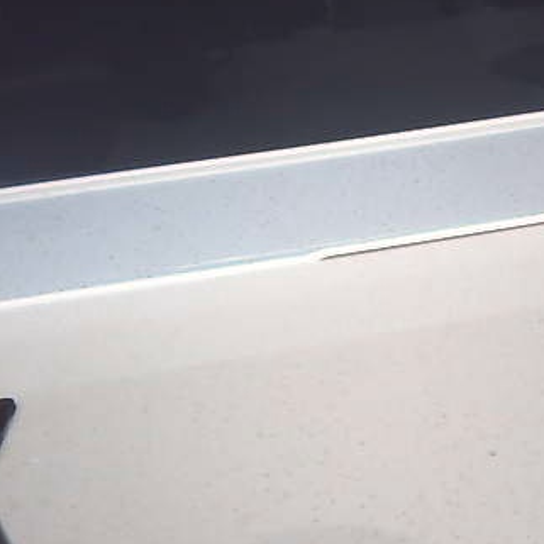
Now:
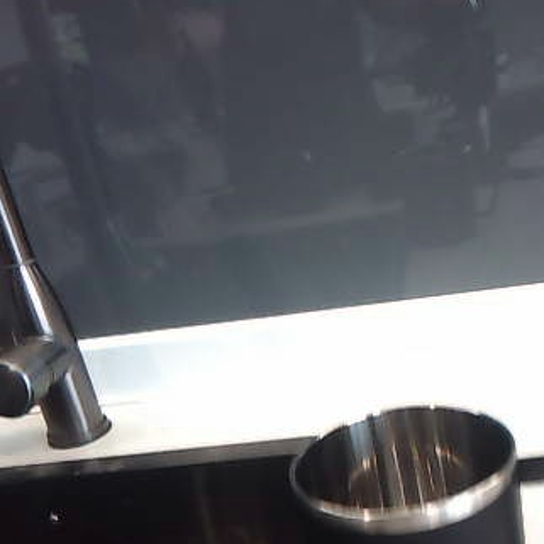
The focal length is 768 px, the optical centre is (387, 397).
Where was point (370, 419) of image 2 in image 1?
out of view
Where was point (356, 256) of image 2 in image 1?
out of view
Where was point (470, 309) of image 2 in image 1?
[175, 198]
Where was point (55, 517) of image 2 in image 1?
out of view
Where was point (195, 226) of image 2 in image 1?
out of view
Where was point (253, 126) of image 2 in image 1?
out of view
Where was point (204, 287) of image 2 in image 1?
out of view
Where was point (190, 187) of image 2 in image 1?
out of view
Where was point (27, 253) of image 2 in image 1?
out of view
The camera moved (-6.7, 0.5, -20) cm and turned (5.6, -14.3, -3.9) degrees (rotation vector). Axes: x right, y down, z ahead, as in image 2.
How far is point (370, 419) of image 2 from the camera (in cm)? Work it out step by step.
In image 1: out of view, so can't triangulate
Depth by eye ≈ 31.1 cm
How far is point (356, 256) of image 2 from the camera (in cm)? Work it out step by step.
In image 1: out of view, so can't triangulate
Depth by eye ≈ 62.2 cm
